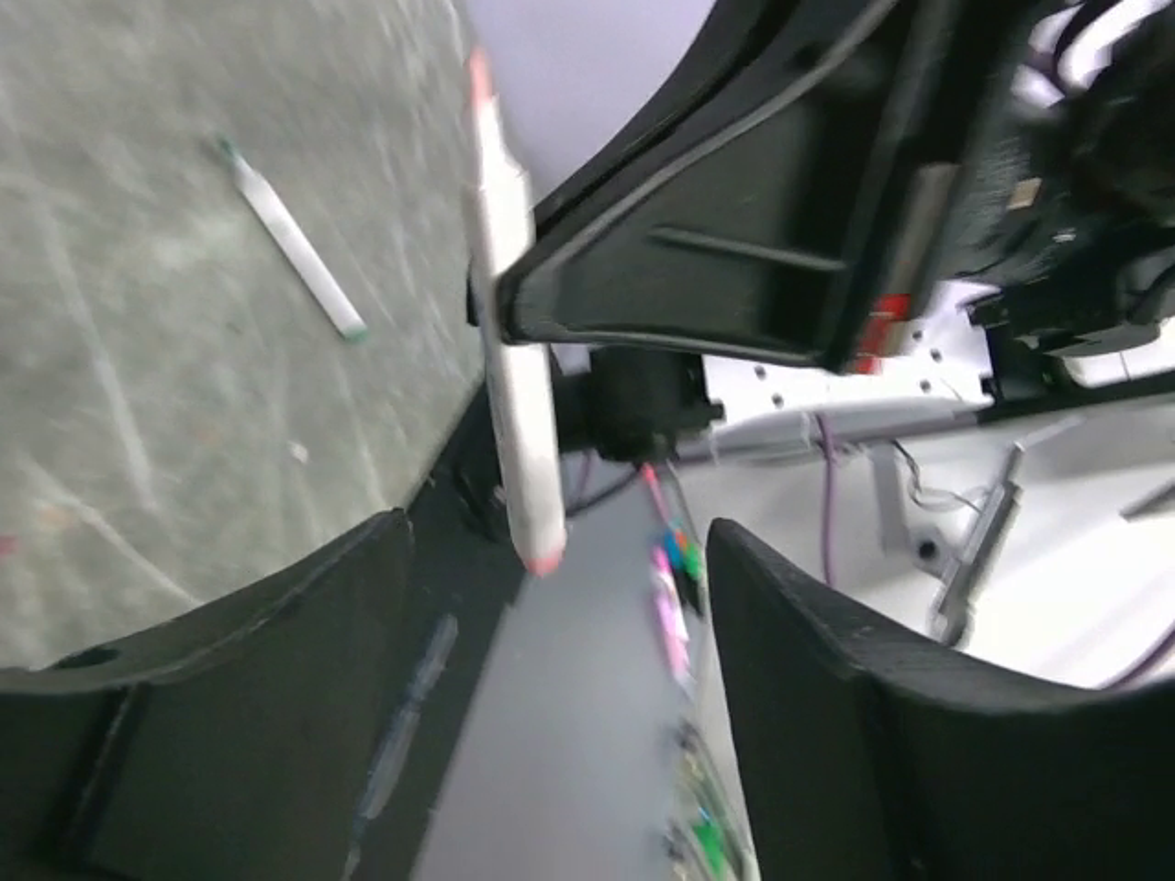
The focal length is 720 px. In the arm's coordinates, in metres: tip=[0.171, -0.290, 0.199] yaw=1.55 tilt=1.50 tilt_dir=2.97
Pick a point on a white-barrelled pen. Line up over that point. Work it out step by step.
White-barrelled pen: at (254, 188)
Spot straight below the gripper: (6, 622)
Offset right in the image ≈ 0.019 m
Offset up in the image ≈ 0.208 m
Image right, in the arm's axes = (cos(yaw), sin(yaw)) = (cos(1.55), sin(1.55)) = (0.021, 1.000)
Image up, in the arm's axes = (-sin(yaw), cos(yaw)) = (-1.000, 0.021)
Move = offset right * image right + offset up * image up = 0.019 * (0.021, 1.000) + 0.208 * (-1.000, 0.021) = (-0.208, 0.023) m
Target = tip + move = (0.171, -0.290) + (-0.208, 0.023) = (-0.037, -0.267) m
Distance to move = sqrt((-0.208)^2 + 0.023^2) = 0.209 m
Already lined up (within 0.02 m)? 0.209 >= 0.02, so no
